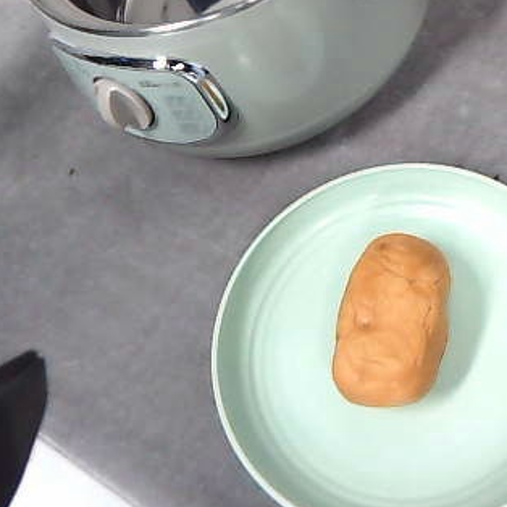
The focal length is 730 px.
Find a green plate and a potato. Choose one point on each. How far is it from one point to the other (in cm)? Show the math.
Green plate: pixel (427, 470), depth: about 35.3 cm
Potato: pixel (391, 320), depth: about 34.6 cm
Difference across the image: about 7.6 cm
Depth difference = 35.3 - 34.6 = 0.7 cm
Straight-line distance = sqrt(difference across the image^2 + depth difference^2) = sqrt(7.6^2 + 0.7^2) = 7.6 cm
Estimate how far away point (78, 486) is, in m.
0.403
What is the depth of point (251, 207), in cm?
46.7
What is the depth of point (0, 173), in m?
0.546
